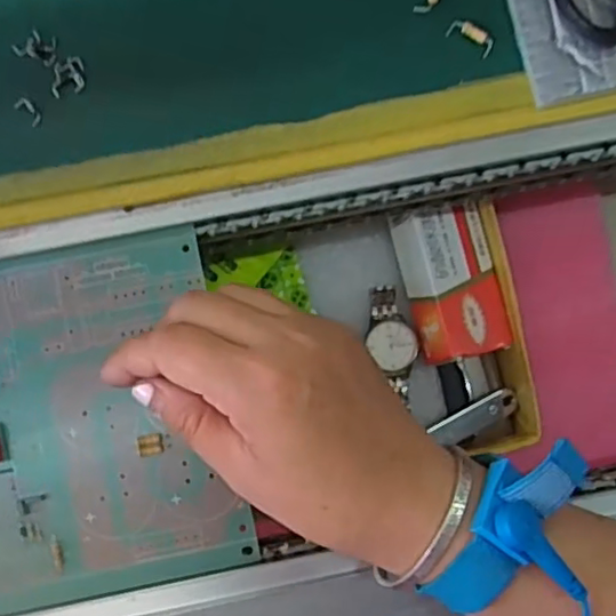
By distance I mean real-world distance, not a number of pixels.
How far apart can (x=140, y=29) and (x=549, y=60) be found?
0.168 metres

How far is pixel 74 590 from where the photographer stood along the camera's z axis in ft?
0.939

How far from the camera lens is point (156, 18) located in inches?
12.58

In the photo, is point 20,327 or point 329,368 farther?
point 20,327

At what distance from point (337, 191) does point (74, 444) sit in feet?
0.510

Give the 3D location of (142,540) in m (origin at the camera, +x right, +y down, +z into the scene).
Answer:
(-0.070, 0.098, 0.295)

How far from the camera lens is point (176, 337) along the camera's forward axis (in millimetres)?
245

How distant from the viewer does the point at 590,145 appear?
1.124 ft

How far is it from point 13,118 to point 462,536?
0.781 ft

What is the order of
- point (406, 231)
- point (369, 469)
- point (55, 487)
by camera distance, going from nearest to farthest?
point (369, 469)
point (55, 487)
point (406, 231)

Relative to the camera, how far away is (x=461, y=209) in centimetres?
39.3

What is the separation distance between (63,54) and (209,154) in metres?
0.073

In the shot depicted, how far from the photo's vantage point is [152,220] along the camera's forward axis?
313mm

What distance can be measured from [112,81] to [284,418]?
168 millimetres

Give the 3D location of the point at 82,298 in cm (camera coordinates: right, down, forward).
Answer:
(-9.6, -0.3, 30.7)

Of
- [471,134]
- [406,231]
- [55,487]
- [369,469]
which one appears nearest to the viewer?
[369,469]

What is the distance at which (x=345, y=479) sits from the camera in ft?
0.764

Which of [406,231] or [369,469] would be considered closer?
[369,469]

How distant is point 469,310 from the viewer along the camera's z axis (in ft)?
1.255

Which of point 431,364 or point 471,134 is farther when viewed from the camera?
point 431,364

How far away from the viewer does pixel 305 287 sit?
1.295ft

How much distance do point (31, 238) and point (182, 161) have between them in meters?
0.071

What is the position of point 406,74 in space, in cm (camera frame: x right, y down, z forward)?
(4.0, -9.4, 32.5)
